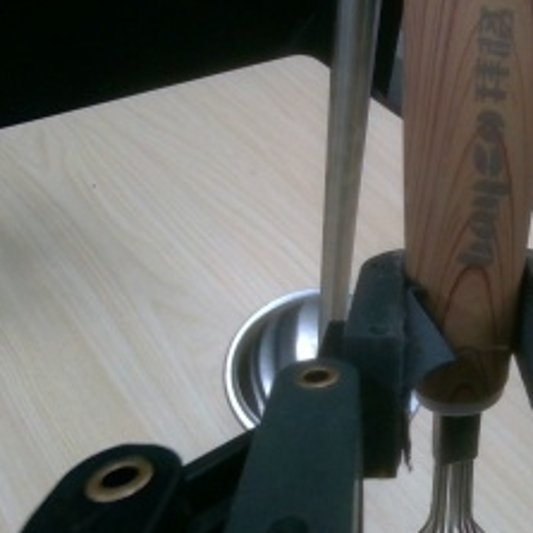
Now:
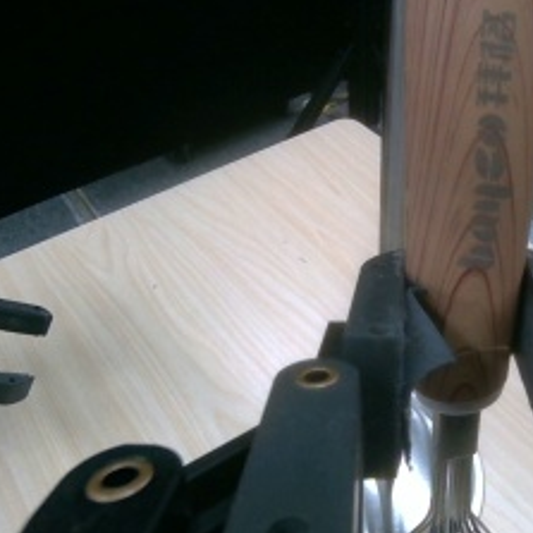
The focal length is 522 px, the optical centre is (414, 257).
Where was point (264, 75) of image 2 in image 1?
[220, 34]
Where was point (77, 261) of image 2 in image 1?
[9, 157]
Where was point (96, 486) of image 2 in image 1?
on the gripper
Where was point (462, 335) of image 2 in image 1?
moved
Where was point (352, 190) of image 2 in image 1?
[307, 116]
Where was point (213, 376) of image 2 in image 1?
[153, 269]
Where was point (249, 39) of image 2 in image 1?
out of view
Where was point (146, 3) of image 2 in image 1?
out of view
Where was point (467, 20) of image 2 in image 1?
moved
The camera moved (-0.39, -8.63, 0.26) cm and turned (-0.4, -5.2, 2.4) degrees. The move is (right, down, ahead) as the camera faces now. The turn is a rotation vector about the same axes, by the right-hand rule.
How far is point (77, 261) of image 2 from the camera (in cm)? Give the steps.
Match in image 1: (9, 157)
Lens distortion: too large to triangulate
Depth by eye ≈ 51.6 cm
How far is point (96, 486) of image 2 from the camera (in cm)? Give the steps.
Match in image 1: it moves with the camera, so can't triangulate
Depth by eye ≈ 5.6 cm
